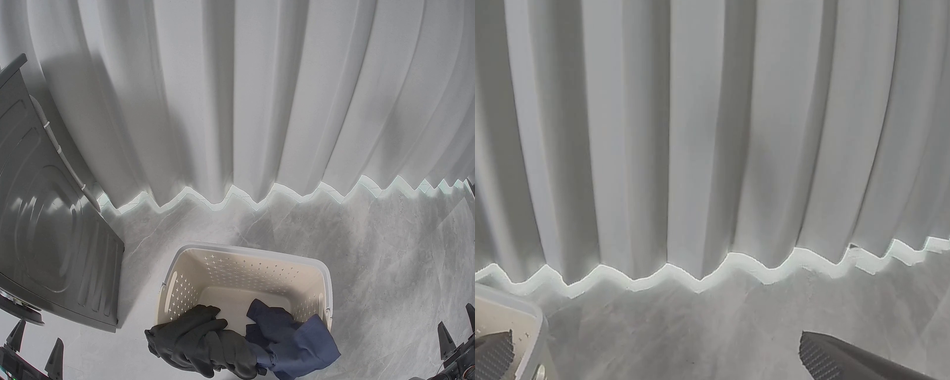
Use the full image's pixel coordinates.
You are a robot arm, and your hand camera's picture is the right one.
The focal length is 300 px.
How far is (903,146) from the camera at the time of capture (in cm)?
90.4

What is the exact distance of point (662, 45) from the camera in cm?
66.6

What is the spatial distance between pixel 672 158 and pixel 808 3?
0.516 meters

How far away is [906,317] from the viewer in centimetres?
84.8

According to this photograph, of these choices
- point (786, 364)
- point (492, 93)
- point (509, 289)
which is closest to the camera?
point (492, 93)

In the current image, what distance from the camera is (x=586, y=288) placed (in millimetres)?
869

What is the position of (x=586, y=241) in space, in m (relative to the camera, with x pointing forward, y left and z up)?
(0.836, 0.366, -0.156)

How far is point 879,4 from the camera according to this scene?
2.261 feet

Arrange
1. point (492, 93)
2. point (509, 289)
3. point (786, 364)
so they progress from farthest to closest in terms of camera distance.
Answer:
point (509, 289) → point (786, 364) → point (492, 93)

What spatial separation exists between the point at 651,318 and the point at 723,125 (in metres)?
0.551

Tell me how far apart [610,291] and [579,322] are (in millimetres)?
145

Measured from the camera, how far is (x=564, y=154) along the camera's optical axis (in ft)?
2.265

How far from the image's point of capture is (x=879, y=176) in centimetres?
95.5

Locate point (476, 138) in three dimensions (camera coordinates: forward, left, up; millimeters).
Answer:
(592, 568, 126)

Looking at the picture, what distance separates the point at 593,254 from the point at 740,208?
0.473 m

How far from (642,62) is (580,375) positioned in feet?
2.444

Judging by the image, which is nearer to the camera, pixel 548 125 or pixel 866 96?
pixel 548 125

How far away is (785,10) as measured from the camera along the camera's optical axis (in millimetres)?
684

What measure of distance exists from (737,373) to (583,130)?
2.328 ft

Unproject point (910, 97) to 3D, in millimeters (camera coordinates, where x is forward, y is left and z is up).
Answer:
(839, -602, 268)

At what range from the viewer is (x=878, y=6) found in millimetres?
691

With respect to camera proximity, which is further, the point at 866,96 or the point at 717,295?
the point at 717,295

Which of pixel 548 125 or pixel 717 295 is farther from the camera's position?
pixel 717 295
